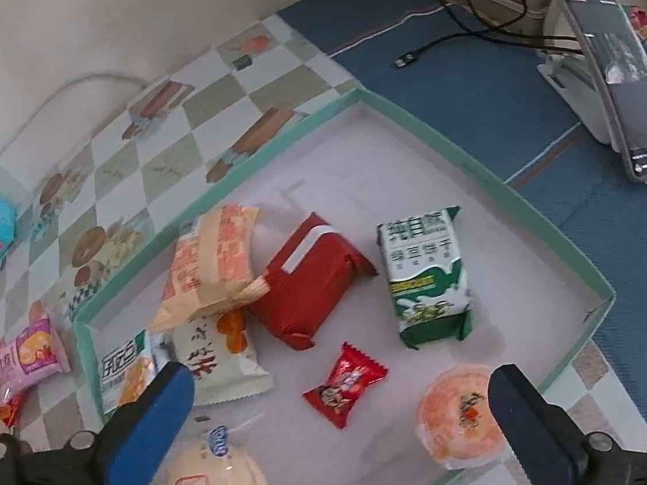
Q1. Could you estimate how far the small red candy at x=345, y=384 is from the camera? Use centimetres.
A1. 17.8 cm

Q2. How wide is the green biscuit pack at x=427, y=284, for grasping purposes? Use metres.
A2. 0.041 m

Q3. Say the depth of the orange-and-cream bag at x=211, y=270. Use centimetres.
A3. 17.1 cm

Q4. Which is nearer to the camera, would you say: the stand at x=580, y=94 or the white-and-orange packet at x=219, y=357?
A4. the white-and-orange packet

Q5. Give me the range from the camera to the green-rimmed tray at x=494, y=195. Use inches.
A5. 8.0 in

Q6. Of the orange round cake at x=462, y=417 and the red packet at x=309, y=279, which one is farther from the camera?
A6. the red packet

